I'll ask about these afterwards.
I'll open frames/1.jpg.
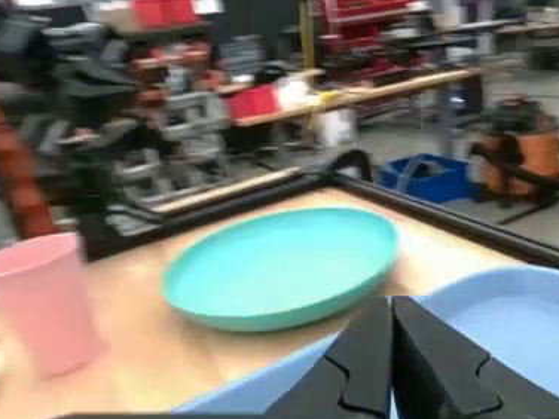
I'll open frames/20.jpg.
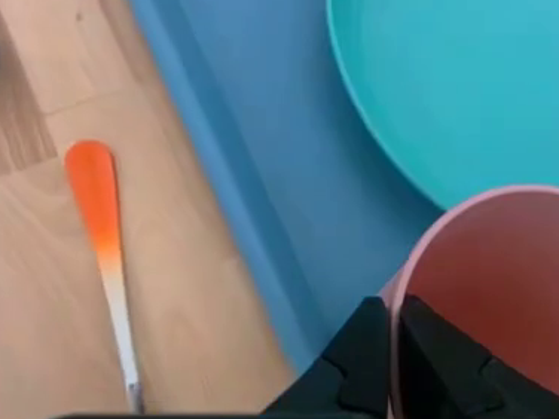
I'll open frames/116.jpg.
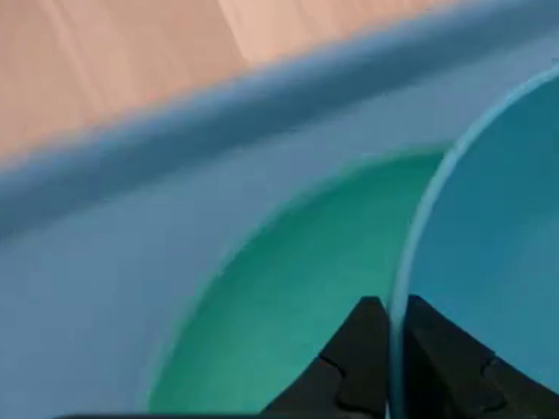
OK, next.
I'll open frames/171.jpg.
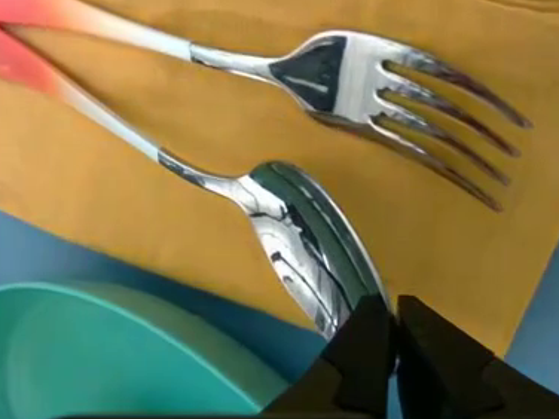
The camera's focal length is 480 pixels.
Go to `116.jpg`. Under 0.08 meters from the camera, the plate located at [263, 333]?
no
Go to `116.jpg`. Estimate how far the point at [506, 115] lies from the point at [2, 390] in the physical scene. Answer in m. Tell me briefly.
That's roughly 0.20 meters.
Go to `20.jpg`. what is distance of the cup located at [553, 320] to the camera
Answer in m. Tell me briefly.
It's 0.13 meters away.
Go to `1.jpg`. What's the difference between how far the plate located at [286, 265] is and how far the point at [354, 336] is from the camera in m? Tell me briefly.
0.47 meters more distance.
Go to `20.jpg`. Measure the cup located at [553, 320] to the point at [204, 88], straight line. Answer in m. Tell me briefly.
About 0.17 meters.
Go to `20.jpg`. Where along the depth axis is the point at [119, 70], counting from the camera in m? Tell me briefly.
0.24 meters, roughly.
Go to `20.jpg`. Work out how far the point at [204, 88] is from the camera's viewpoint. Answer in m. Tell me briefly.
Approximately 0.23 meters.
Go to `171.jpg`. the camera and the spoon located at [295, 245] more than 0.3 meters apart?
no
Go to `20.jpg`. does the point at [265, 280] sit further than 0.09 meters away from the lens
yes
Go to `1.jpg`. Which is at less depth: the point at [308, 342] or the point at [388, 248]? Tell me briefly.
That's the point at [308, 342].
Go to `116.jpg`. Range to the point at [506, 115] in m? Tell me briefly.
The camera is 0.10 meters from the point at [506, 115].
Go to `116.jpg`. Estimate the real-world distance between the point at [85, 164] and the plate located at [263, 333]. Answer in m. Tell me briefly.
Somewhere around 0.09 meters.
